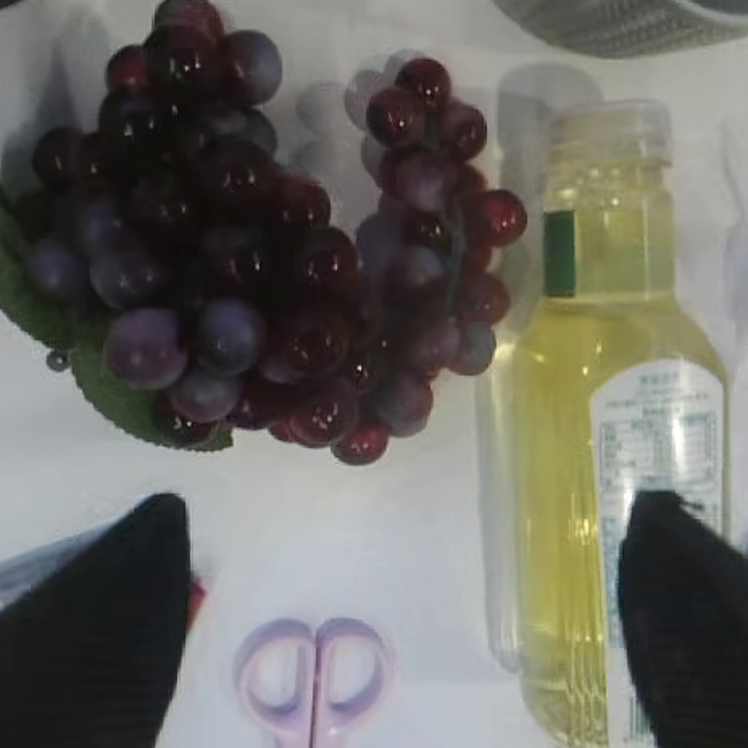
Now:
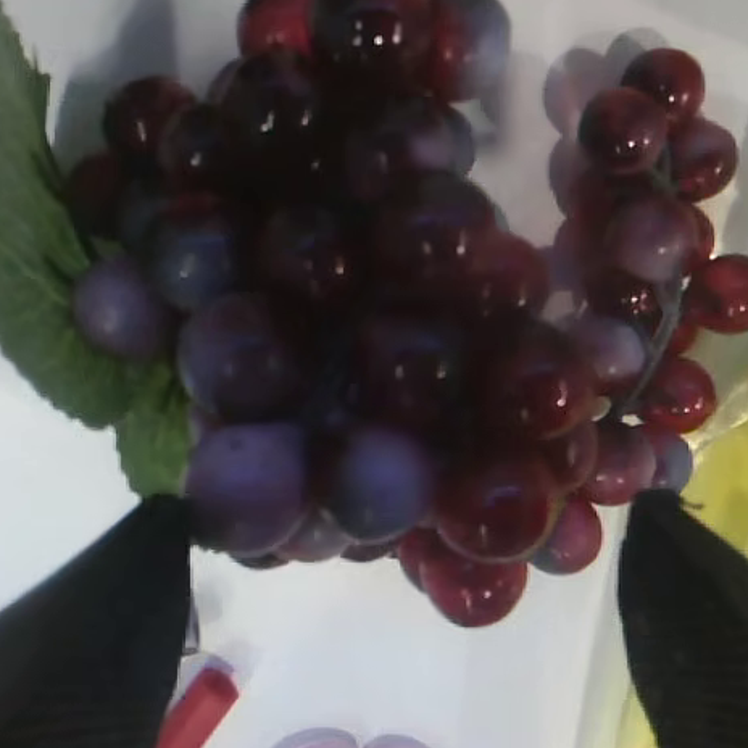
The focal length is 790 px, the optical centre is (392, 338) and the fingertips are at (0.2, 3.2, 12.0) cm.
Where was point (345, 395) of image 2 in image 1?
[203, 290]
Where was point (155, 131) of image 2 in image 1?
[66, 159]
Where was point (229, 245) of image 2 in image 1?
[117, 211]
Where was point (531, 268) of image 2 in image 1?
[314, 195]
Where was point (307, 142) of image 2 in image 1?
[156, 141]
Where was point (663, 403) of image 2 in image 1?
[468, 303]
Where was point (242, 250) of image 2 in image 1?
[124, 210]
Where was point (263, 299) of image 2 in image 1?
[139, 234]
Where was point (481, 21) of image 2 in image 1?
[254, 48]
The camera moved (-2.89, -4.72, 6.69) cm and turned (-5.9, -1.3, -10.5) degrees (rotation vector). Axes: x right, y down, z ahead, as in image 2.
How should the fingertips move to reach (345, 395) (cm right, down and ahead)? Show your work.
In image 1: (203, 290)
Lens distortion: small
With the camera's turn undone = (203, 290) rotated by (5.9, 1.3, 10.5) degrees = (239, 176)
Disparity in y = 176 - 395 = -219 px
Pixels from centre = 176 - 338 = -162 px
Depth = (focal length · move down - pixels from centre · move ahead) / disparity = (790 · (-4.72) - (-162) · 6.69) / (-219) = (-3728.8 - (-1083.78)) / (-219) = -2645.02 / (-219) = 12.1 cm
Right of the camera = (x - centre x) · depth / focal length = (345 - 392) · 12.1 / 790 = -0.7 cm
Down from the camera = (y - centre y) · depth / focal length = (395 - 338) · 12.1 / 790 = 0.9 cm
Offset = (right, down, depth) - fingertips = (-0.7, 0.9, 12.1) - (0.2, 3.2, 12.0) = (-0.9, -2.3, 0.1) cm
If I closed now, would that point be between the fingertips? no
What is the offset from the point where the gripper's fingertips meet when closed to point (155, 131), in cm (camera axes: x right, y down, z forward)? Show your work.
In image 1: (66, 159)
Lens distortion: small
With the camera's turn undone = (66, 159) rotated by (5.9, 1.3, 10.5) degrees = (123, 17)
Disparity in y = 17 - 131 = -114 px
Pixels from centre = 17 - 338 = -321 px
Depth = (focal length · move down - pixels from centre · move ahead) / disparity = (790 · (-4.72) - (-321) · 6.69) / (-114) = (-3728.8 - (-2147.49)) / (-114) = -1581.31 / (-114) = 13.9 cm
Right of the camera = (x - centre x) · depth / focal length = (155 - 392) · 13.9 / 790 = -4.2 cm
Down from the camera = (y - centre y) · depth / focal length = (131 - 338) · 13.9 / 790 = -3.6 cm
Offset = (right, down, depth) - fingertips = (-4.2, -3.6, 13.9) - (0.2, 3.2, 12.0) = (-4.4, -6.8, 1.9) cm
If I closed now, would that point be between the fingertips? no
